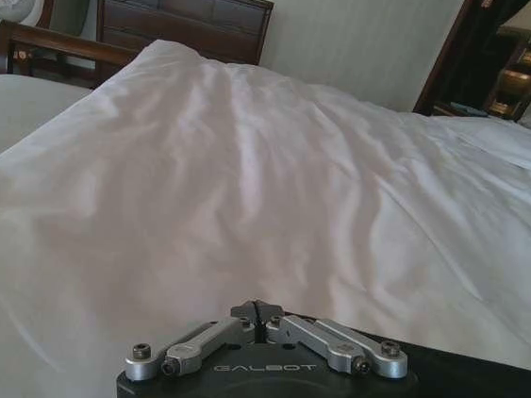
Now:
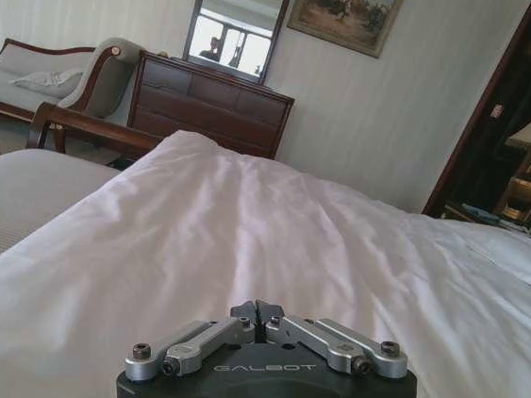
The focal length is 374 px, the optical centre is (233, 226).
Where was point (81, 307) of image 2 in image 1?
[102, 186]
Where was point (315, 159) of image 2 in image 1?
[298, 71]
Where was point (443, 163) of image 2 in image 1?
[430, 64]
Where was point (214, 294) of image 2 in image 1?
[226, 177]
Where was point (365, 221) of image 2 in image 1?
[359, 117]
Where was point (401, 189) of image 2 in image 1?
[387, 95]
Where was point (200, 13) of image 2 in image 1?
out of view
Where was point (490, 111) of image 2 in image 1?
[481, 1]
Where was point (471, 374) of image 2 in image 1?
[471, 232]
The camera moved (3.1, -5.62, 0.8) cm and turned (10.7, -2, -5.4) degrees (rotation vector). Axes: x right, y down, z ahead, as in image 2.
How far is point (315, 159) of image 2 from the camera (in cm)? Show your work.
Same point in image 1: (298, 71)
Lens distortion: small
Without the rotation = (298, 71) rotated by (-10.7, 2, 5.4) degrees = (318, 154)
Parallax in y = 154 - 159 = -5 px, too small to triangulate
Depth by eye ≈ 337.0 cm
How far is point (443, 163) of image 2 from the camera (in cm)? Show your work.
Same point in image 1: (430, 64)
Lens distortion: small
Without the rotation = (430, 64) rotated by (-10.7, 2, 5.4) degrees = (446, 158)
Parallax in y = 158 - 163 = -5 px, too small to triangulate
Depth by eye ≈ 334.0 cm
